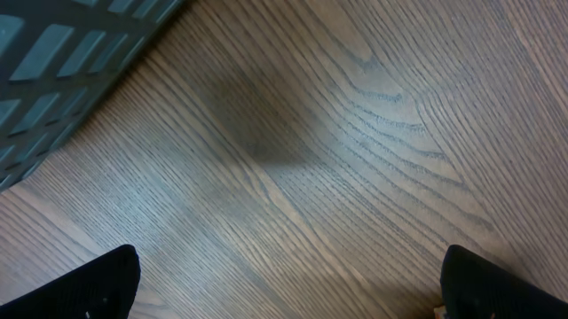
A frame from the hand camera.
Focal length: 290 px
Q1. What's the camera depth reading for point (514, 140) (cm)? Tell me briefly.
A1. Depth: 23.1 cm.

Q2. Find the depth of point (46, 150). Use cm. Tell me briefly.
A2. Roughly 18.8 cm.

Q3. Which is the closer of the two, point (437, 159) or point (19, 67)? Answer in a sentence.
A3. I'd say point (19, 67).

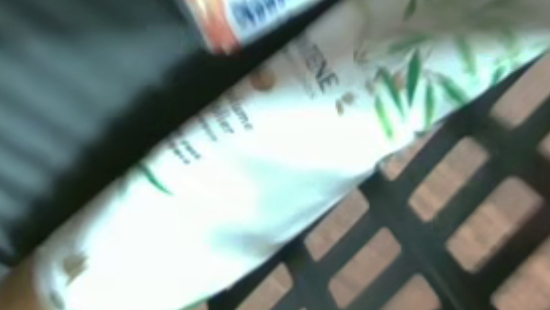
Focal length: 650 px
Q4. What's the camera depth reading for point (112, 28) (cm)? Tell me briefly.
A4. Depth: 22.9 cm.

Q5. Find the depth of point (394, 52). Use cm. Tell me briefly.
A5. Roughly 19.0 cm.

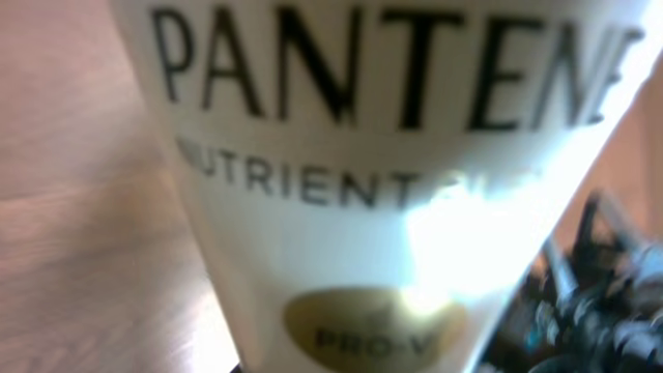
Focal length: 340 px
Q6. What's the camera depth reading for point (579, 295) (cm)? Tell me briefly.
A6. Depth: 35.2 cm.

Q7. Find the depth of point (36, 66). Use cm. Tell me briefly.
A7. Roughly 32.7 cm.

